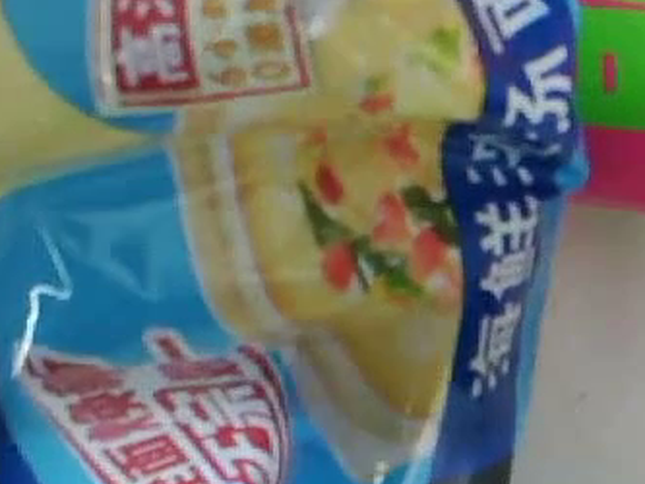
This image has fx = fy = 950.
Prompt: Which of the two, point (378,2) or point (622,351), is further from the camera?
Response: point (622,351)

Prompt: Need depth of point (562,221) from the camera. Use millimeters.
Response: 177

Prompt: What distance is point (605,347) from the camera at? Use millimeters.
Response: 166

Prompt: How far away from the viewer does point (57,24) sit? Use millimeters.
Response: 93

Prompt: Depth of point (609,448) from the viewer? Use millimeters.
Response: 161

